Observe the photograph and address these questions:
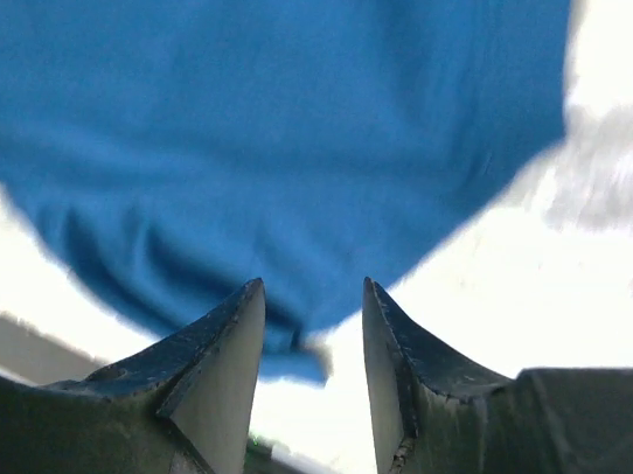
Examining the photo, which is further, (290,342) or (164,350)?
(290,342)

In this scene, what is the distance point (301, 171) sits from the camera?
193mm

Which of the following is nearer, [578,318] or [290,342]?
[578,318]

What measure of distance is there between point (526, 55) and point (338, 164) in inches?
3.05

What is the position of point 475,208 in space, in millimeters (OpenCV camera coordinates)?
(60, -11, 173)

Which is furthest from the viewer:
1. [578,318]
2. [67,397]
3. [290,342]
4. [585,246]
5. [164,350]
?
[290,342]

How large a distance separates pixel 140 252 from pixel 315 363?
0.399 feet

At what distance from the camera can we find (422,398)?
55 millimetres

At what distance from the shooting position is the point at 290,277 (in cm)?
23.6

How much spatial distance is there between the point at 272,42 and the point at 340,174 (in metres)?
0.06

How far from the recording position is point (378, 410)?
0.10 m

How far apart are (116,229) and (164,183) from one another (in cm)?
5.8

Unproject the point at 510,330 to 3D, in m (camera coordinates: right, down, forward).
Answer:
(0.088, 0.042, 0.205)

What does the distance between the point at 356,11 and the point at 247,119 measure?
63 millimetres

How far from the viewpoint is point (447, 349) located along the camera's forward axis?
0.295 feet

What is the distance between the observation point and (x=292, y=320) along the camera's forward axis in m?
0.26

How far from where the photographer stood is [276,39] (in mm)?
163

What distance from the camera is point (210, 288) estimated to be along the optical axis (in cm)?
26.1

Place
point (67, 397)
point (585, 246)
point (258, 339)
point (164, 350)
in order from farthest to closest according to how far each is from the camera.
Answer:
point (585, 246) > point (258, 339) > point (164, 350) > point (67, 397)

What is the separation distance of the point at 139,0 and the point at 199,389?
156 millimetres

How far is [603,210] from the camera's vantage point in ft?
0.52

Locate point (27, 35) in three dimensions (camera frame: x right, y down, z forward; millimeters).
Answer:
(-128, -89, 203)

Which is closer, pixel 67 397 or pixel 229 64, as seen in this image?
pixel 67 397
